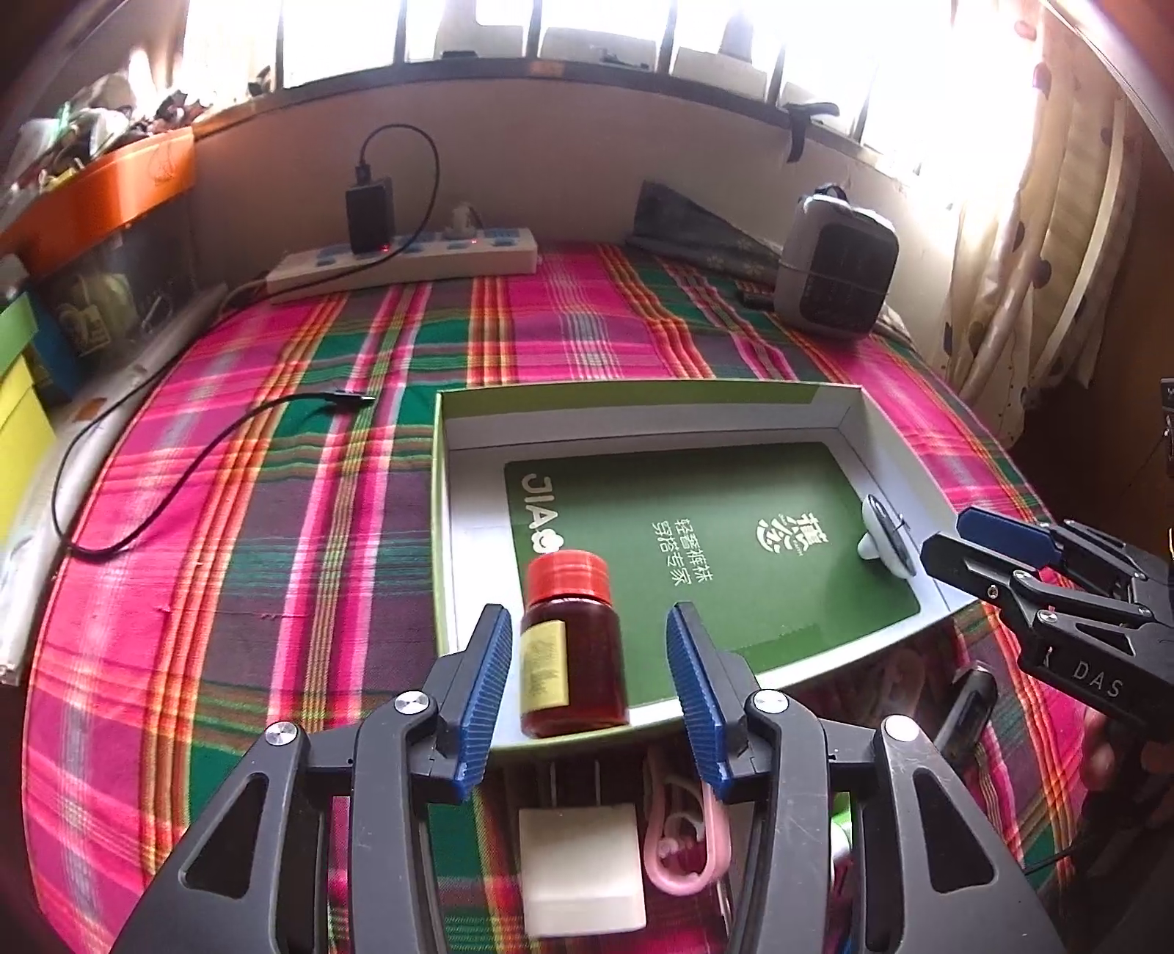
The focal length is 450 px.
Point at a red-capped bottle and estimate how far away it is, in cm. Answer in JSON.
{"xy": [572, 654], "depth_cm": 11.4}
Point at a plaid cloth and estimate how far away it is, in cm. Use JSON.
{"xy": [279, 591], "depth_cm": 15.0}
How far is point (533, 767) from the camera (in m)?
0.124
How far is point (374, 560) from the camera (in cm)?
16.6
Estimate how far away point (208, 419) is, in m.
0.207
